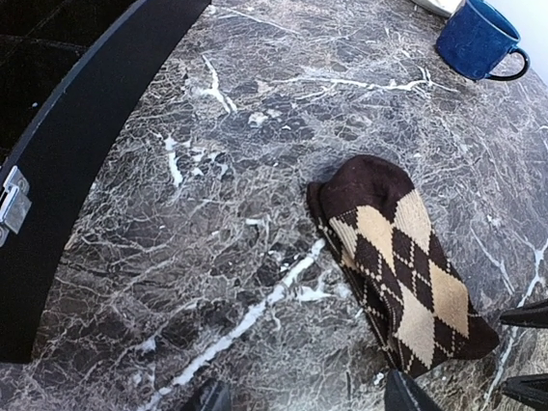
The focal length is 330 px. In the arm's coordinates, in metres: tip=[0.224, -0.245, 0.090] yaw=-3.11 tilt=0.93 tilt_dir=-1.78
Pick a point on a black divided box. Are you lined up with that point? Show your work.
Black divided box: pixel (73, 94)
Spot straight below the gripper: (260, 383)
Offset right in the image ≈ -0.108 m
Offset up in the image ≈ 0.115 m
Image right, in the arm's axes = (cos(yaw), sin(yaw)) = (cos(-3.11), sin(-3.11)) = (-1.000, -0.032)
Image up, in the arm's axes = (-sin(yaw), cos(yaw)) = (0.032, -1.000)
Move = offset right × image right + offset up × image up = -0.108 × (-1.000, -0.032) + 0.115 × (0.032, -1.000) = (0.112, -0.112) m
Target = tip + move = (0.224, -0.245) + (0.112, -0.112) = (0.336, -0.357) m
Length of the move = √(0.112² + (-0.112)²) = 0.158 m
Lined up (within 0.02 m)? 0.158 ≥ 0.02, so no
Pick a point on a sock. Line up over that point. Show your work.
Sock: pixel (369, 214)
Spot straight below the gripper: (260, 383)
Offset right in the image ≈ 0.064 m
Offset up in the image ≈ 0.100 m
Image right, in the arm's axes = (cos(yaw), sin(yaw)) = (cos(-3.11), sin(-3.11)) = (-1.000, -0.032)
Image up, in the arm's axes = (-sin(yaw), cos(yaw)) = (0.032, -1.000)
Move = offset right × image right + offset up × image up = 0.064 × (-1.000, -0.032) + 0.100 × (0.032, -1.000) = (-0.061, -0.102) m
Target = tip + move = (0.224, -0.245) + (-0.061, -0.102) = (0.163, -0.347) m
Length of the move = √((-0.061)² + (-0.102)²) = 0.119 m
Lined up already (within 0.02 m)? 0.119 ≥ 0.02, so no
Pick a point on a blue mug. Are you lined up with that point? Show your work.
Blue mug: pixel (477, 39)
Spot straight below the gripper: (260, 383)
Offset right in the image ≈ 0.227 m
Offset up in the image ≈ 0.333 m
Image right, in the arm's axes = (cos(yaw), sin(yaw)) = (cos(-3.11), sin(-3.11)) = (-1.000, -0.032)
Image up, in the arm's axes = (-sin(yaw), cos(yaw)) = (0.032, -1.000)
Move = offset right × image right + offset up × image up = 0.227 × (-1.000, -0.032) + 0.333 × (0.032, -1.000) = (-0.216, -0.340) m
Target = tip + move = (0.224, -0.245) + (-0.216, -0.340) = (0.008, -0.585) m
Length of the move = √((-0.216)² + (-0.340)²) = 0.403 m
Lined up (within 0.02 m)? 0.403 ≥ 0.02, so no
